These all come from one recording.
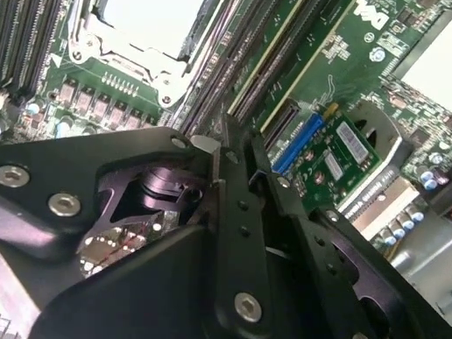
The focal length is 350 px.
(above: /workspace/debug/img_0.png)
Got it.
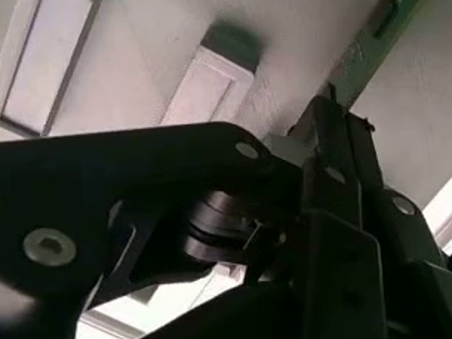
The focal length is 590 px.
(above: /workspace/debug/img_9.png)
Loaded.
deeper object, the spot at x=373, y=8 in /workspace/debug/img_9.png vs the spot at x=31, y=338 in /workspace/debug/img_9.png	the spot at x=373, y=8 in /workspace/debug/img_9.png
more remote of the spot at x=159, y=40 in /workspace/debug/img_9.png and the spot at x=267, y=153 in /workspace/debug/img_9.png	the spot at x=159, y=40 in /workspace/debug/img_9.png
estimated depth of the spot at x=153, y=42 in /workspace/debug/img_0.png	18 centimetres
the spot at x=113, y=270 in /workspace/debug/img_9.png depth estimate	10 centimetres
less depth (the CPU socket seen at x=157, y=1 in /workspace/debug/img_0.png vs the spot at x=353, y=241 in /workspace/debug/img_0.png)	the spot at x=353, y=241 in /workspace/debug/img_0.png
